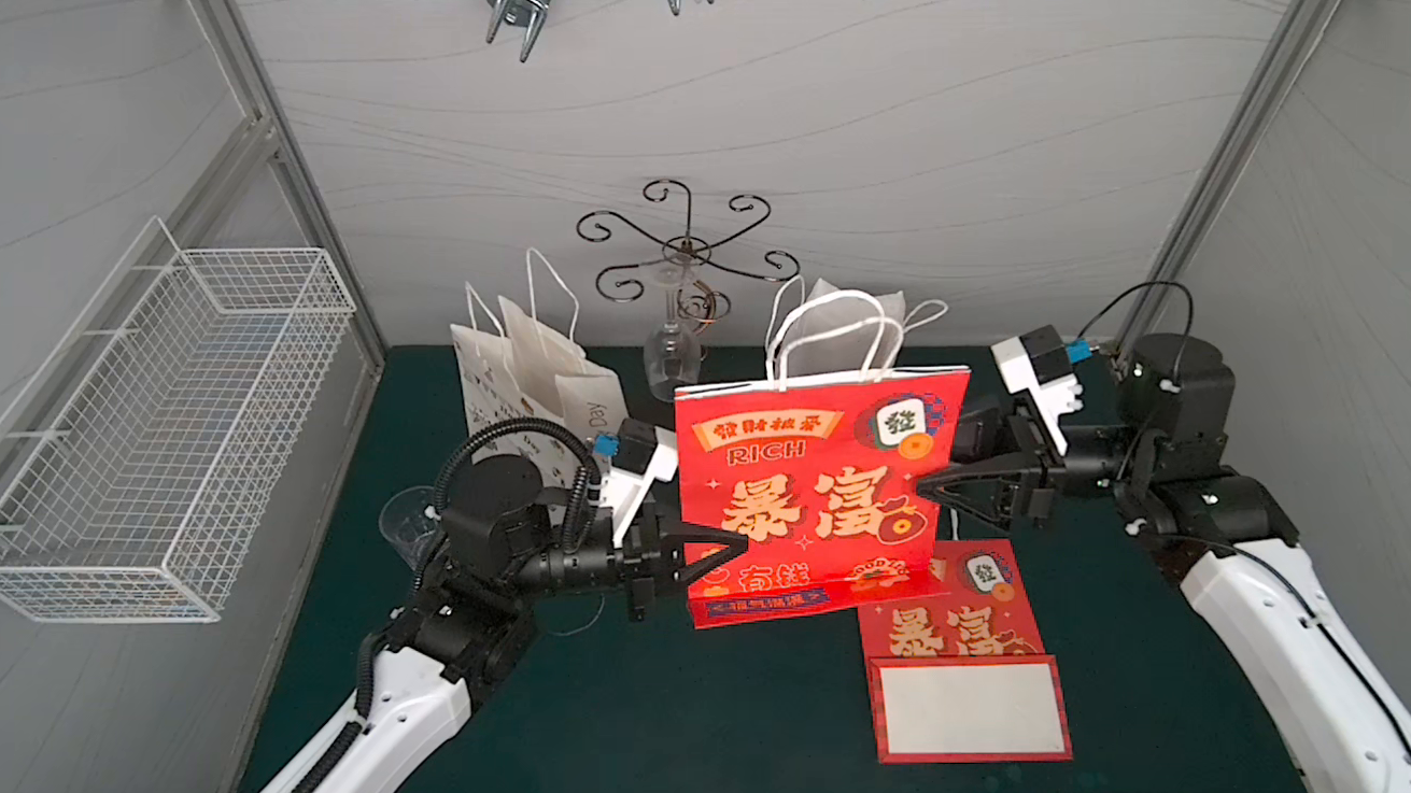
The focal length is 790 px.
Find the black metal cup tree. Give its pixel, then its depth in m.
(687, 258), 0.889 m
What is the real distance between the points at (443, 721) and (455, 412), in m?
0.533
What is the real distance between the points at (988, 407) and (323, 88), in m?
0.844
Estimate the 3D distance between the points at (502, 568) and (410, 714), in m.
0.108
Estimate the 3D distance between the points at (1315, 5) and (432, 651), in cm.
108.2
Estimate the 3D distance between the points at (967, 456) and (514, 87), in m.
0.677
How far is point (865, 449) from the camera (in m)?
0.593
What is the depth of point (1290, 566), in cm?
50.0
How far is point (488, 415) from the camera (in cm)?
96.1
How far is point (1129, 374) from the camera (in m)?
0.579
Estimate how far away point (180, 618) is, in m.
0.604
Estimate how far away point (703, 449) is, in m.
0.571
